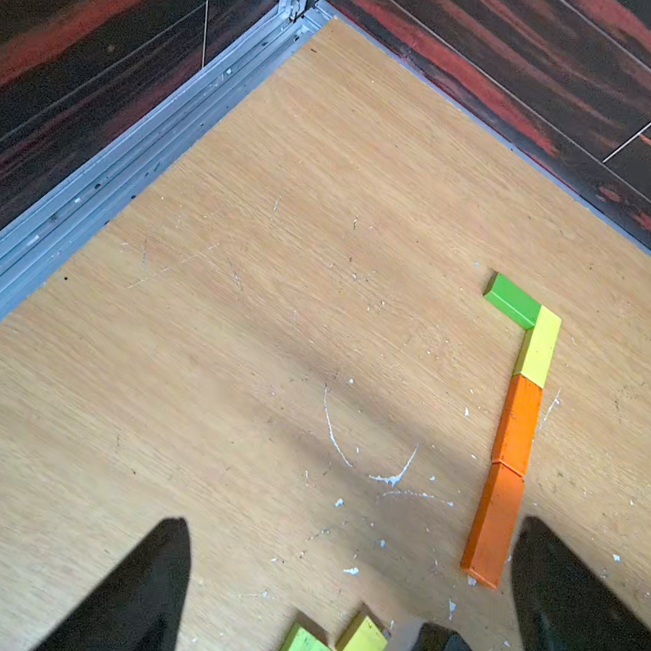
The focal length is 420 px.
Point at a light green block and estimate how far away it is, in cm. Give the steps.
Position in the image: (508, 298)
Edge pixels: (490, 284), (537, 320)
Size in pixels = sqrt((537 - 490)**2 + (320 - 284)**2) = 59 px
Actual size ~ 6.4 cm
Distance = focal length * actual size / size in pixels = 420 * 6.4 / 59 = 45.6 cm
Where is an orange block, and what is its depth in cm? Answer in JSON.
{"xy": [487, 548], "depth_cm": 35.0}
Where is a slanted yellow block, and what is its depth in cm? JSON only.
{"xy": [362, 641], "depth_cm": 30.5}
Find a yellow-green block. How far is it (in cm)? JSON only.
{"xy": [537, 350], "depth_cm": 44.7}
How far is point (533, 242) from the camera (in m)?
0.53
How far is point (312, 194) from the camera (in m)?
0.44
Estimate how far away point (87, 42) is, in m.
0.33
